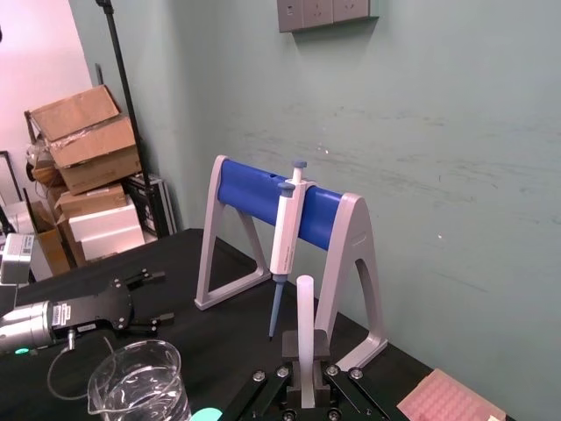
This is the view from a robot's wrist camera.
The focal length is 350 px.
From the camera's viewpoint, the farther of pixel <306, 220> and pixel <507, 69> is pixel <507, 69>.
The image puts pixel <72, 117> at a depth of 1606 millimeters.
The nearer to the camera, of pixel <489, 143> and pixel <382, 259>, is pixel <489, 143>.
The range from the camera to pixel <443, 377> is 414 millimeters.
